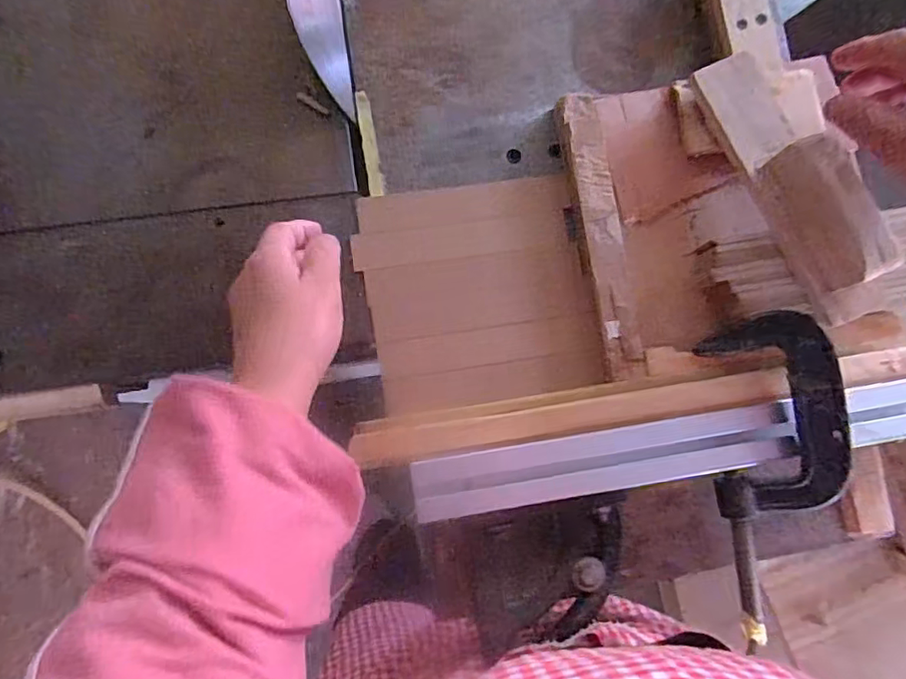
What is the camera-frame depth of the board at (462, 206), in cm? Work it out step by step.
Opposite edges: (357, 217), (569, 190)
Physical span across the line of sight ≈ 16.3 cm
Apparent span = √((569 − 357)² + (217 − 190)²) = 214 px
Focal length ≈ 590 px
Distance from the camera = focal length × physical span ÷ apparent span = 590 × 16.3 ÷ 214 = 44.9 cm
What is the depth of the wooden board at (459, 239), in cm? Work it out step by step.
Opposite edges: (351, 254), (566, 229)
Physical span across the line of sight ≈ 16.3 cm
Apparent span = √((566 − 351)² + (254 − 229)²) = 216 px
Distance from the camera = focal length × physical span ÷ apparent span = 590 × 16.3 ÷ 216 = 44.5 cm
